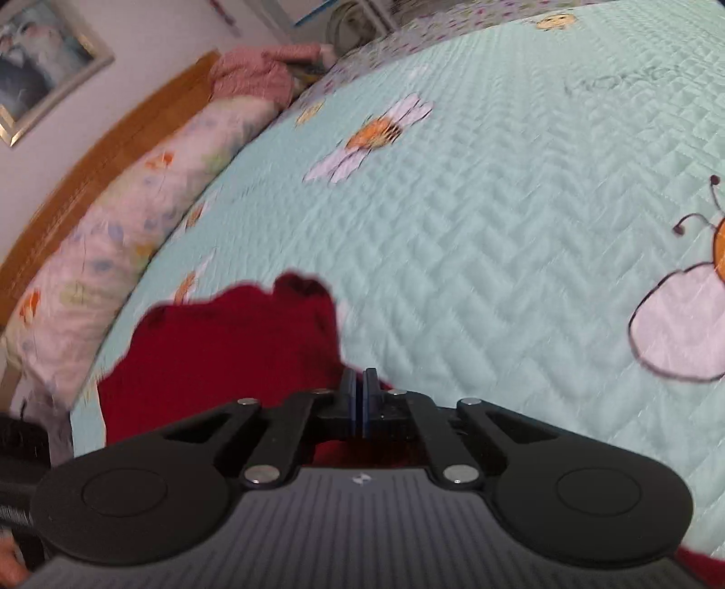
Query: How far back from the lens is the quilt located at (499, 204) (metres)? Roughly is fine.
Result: approximately 0.21m
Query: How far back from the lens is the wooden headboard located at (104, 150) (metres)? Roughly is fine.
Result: approximately 1.09m
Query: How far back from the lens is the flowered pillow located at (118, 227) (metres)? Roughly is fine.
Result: approximately 0.72m
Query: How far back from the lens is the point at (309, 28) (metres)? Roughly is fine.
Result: approximately 1.72m
